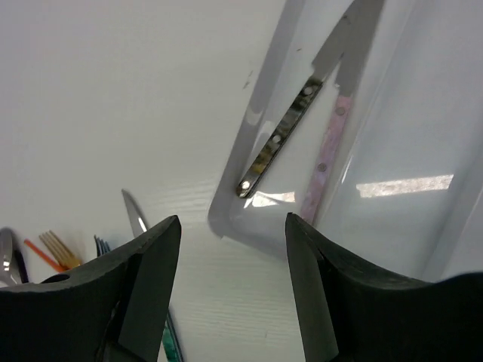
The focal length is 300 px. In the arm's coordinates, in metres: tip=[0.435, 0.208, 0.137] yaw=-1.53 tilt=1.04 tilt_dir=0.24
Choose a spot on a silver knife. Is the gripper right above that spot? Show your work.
Silver knife: pixel (130, 203)
Going straight down, the gripper lands at: (279, 222)
Error right in the picture ≈ -0.150 m
Error up in the picture ≈ 0.021 m
Picture right, in the arm's axes = (cos(yaw), sin(yaw)) = (cos(-1.53), sin(-1.53)) = (0.041, -0.999)
Picture up, in the arm's axes = (-sin(yaw), cos(yaw)) = (0.999, 0.041)
Move = error right * picture right + error up * picture up = -0.150 * (0.041, -0.999) + 0.021 * (0.999, 0.041) = (0.015, 0.151) m
Goal = tip + move = (0.435, 0.208) + (0.015, 0.151) = (0.450, 0.359) m
Length of the move = sqrt(0.015^2 + 0.151^2) = 0.152 m
Lined up (within 0.02 m)? 0.152 >= 0.02, so no
